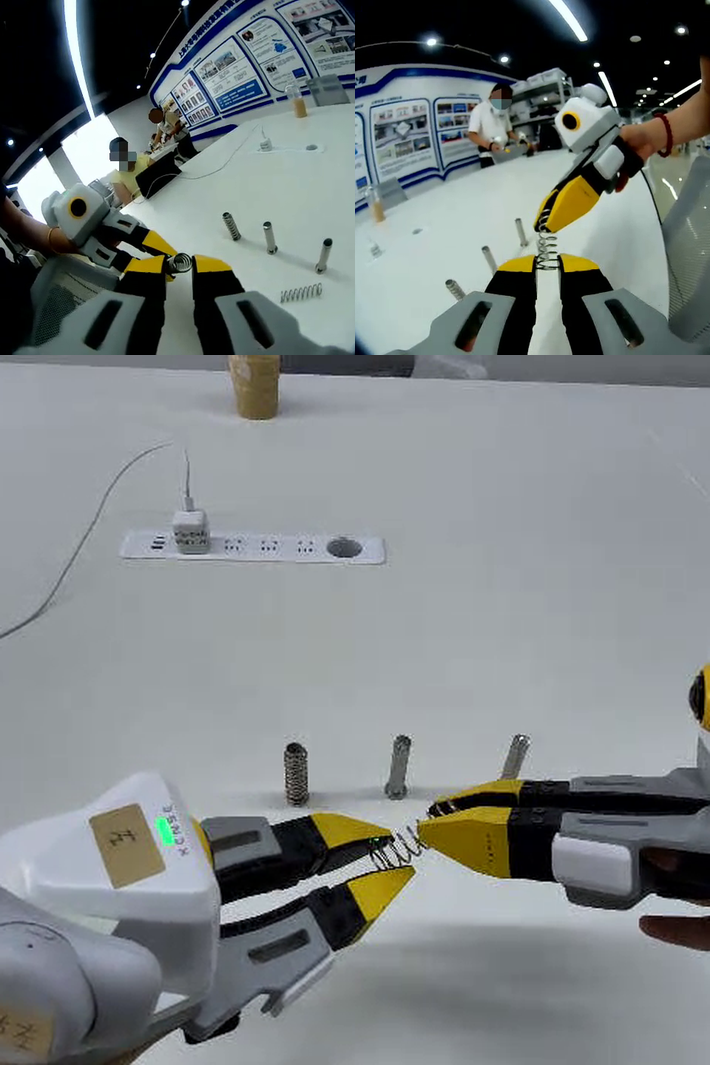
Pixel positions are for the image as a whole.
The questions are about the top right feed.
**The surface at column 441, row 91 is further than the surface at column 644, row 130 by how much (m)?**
1.702 m

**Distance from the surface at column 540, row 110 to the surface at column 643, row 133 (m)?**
2.427 m

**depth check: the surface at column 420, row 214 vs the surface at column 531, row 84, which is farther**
The surface at column 531, row 84

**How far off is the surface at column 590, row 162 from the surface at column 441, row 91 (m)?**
2.650 m

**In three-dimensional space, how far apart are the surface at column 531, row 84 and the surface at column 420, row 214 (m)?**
2.603 m

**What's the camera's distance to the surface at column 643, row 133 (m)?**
0.173 m

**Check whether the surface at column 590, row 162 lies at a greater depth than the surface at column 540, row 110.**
Nope

